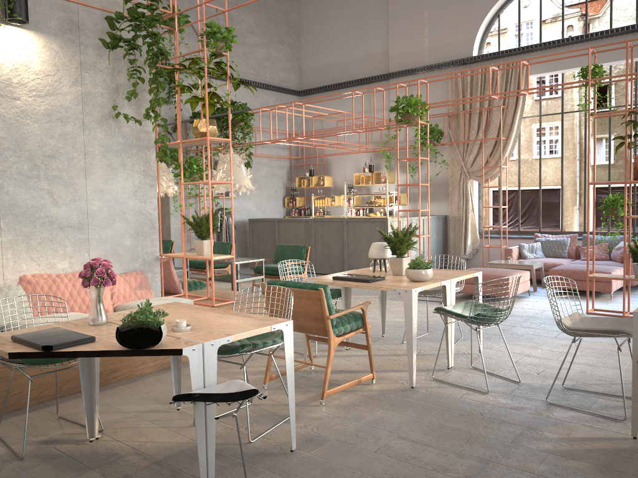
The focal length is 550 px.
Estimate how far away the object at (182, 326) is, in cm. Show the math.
Edge pixels: (171, 327), (191, 327)
Physical span ≈ 11.5 cm
Span in pixels = 191 − 171 = 20 px
Distance = focal length × physical span / span in pixels = 550 × 11.5 / 20 = 316.2 cm
